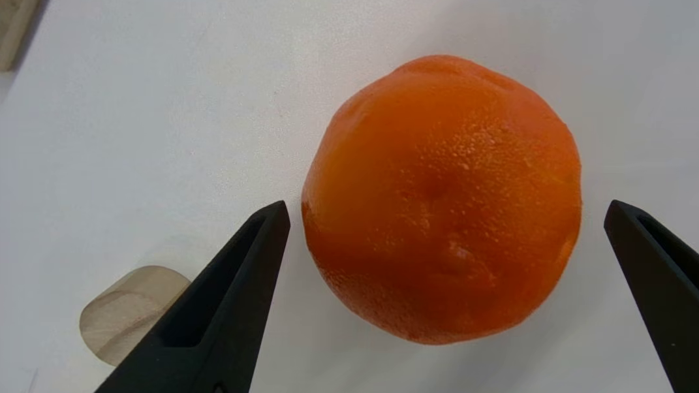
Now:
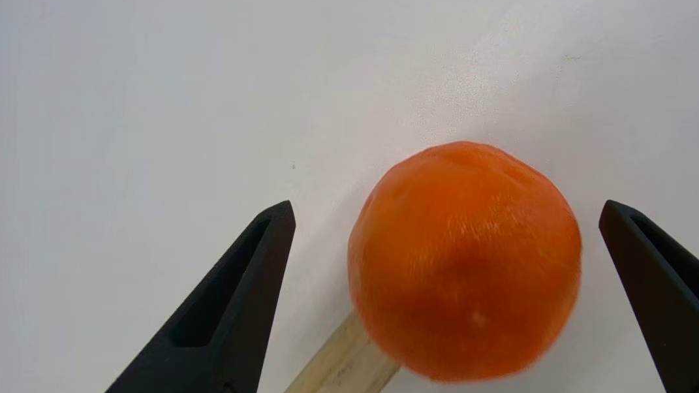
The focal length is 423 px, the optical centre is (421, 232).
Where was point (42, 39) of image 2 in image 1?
out of view
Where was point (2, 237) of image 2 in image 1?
out of view
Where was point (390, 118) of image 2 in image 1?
out of view
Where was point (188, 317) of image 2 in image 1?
on the gripper
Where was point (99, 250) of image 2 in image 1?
out of view
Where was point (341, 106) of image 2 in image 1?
out of view
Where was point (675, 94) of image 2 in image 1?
out of view
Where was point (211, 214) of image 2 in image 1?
out of view
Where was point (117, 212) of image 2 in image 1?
out of view
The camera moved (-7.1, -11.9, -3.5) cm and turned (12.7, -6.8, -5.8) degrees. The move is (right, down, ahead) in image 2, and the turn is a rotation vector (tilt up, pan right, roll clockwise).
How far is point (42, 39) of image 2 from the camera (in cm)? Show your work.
Match in image 1: out of view, so can't triangulate
Depth ≈ 17.7 cm
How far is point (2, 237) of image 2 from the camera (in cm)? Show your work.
Match in image 1: out of view, so can't triangulate
Depth ≈ 18.7 cm
